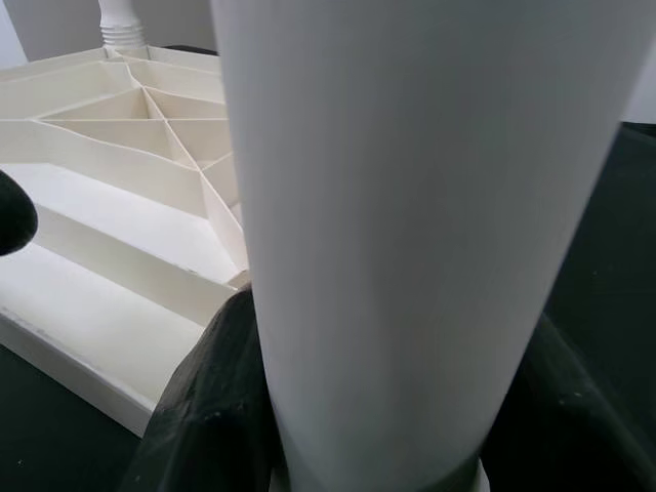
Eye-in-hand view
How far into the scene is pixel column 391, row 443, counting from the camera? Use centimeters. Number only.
5.4
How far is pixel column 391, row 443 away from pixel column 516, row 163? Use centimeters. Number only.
3.8
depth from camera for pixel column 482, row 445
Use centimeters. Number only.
6.1
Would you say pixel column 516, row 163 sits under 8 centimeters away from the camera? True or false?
true
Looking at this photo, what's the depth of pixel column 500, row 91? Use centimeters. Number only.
4.1
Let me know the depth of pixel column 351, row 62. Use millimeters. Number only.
41
